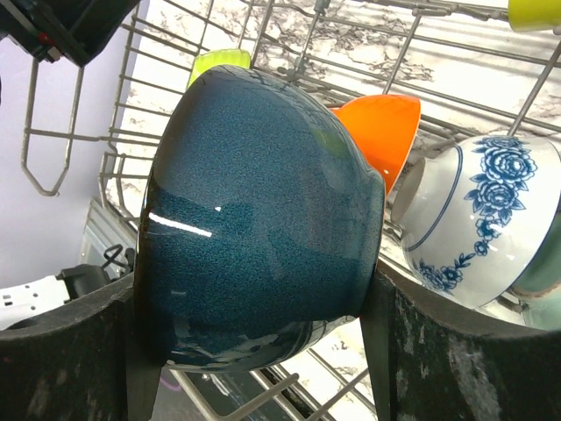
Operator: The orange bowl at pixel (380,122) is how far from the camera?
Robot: Somewhere near 0.228 m.
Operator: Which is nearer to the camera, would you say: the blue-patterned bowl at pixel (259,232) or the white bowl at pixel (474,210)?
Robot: The blue-patterned bowl is nearer.
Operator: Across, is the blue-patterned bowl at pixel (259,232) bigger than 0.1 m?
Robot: No
